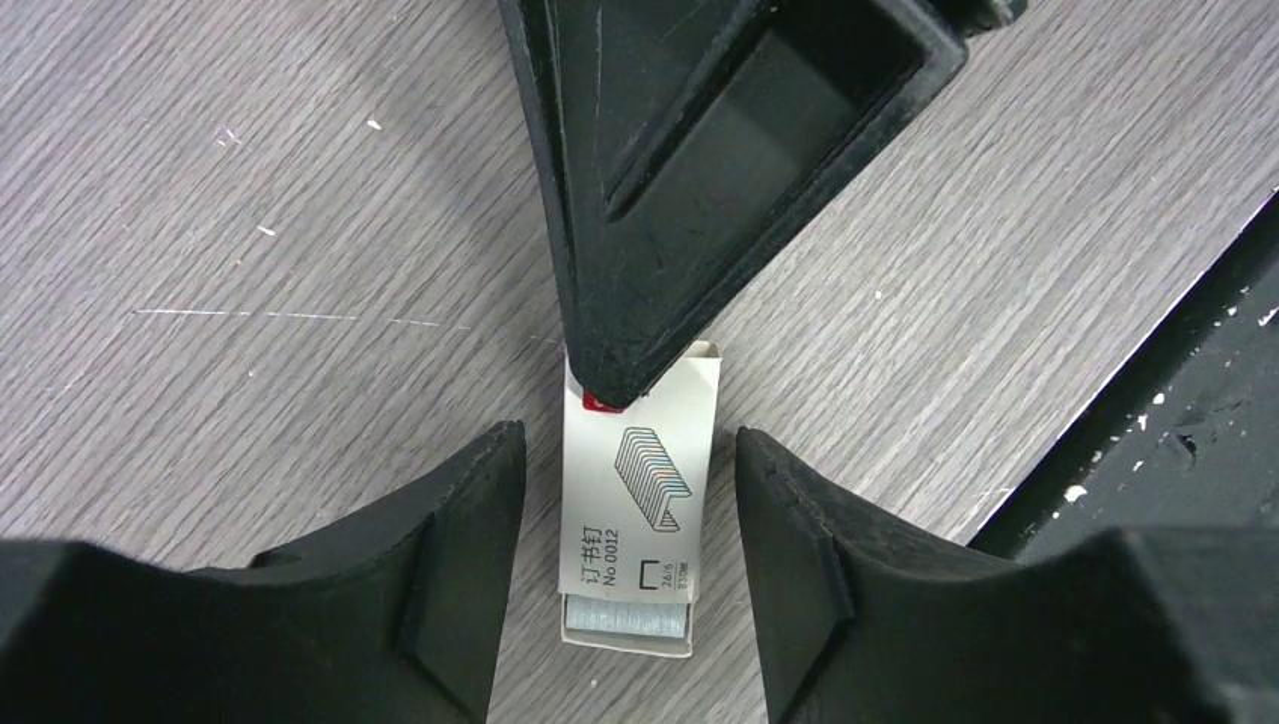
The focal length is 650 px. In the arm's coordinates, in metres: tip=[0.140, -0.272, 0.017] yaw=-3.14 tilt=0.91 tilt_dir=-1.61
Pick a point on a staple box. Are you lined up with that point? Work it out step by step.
Staple box: pixel (641, 498)
Going straight down, the gripper lands at: (628, 444)
Error right in the picture ~ 0.002 m
Error up in the picture ~ -0.011 m
Picture right, in the arm's axes = (cos(yaw), sin(yaw)) = (cos(-3.14), sin(-3.14)) = (-1.000, -0.002)
Picture up, in the arm's axes = (-sin(yaw), cos(yaw)) = (0.002, -1.000)
Move = error right * picture right + error up * picture up = 0.002 * (-1.000, -0.002) + (-0.011) * (0.002, -1.000) = (-0.002, 0.011) m
New position = tip + move = (0.140, -0.272) + (-0.002, 0.011) = (0.138, -0.261) m
Distance to move = sqrt((-0.002)**2 + 0.011**2) = 0.011 m
Lined up (within 0.02 m)? 0.011 < 0.02, so yes
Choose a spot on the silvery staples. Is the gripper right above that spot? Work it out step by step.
Silvery staples: pixel (629, 611)
Going straight down, the gripper lands at: (628, 444)
Error right in the picture ~ 0.000 m
Error up in the picture ~ -0.037 m
Picture right, in the arm's axes = (cos(yaw), sin(yaw)) = (cos(-3.14), sin(-3.14)) = (-1.000, -0.002)
Picture up, in the arm's axes = (-sin(yaw), cos(yaw)) = (0.002, -1.000)
Move = error right * picture right + error up * picture up = 0.000 * (-1.000, -0.002) + (-0.037) * (0.002, -1.000) = (0.000, 0.037) m
New position = tip + move = (0.140, -0.272) + (0.000, 0.037) = (0.140, -0.235) m
Distance to move = sqrt(0.000**2 + 0.037**2) = 0.037 m
Lined up (within 0.02 m)? 0.037 >= 0.02, so no
